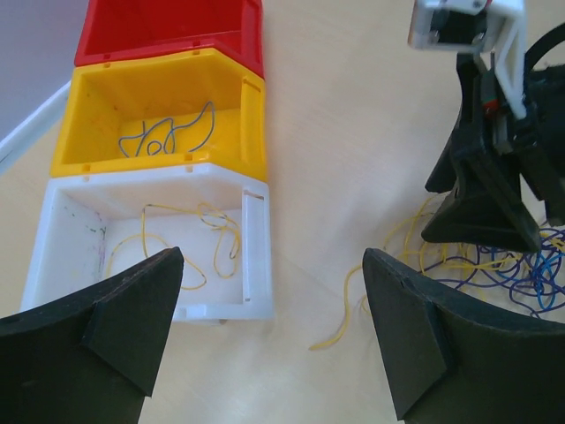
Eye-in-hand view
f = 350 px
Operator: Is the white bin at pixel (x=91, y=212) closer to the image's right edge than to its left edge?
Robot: no
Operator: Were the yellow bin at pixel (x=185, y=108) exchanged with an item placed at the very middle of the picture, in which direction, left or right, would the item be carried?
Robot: left
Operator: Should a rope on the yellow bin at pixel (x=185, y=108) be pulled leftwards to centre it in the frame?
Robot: no
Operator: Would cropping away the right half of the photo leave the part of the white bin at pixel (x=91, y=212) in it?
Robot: yes
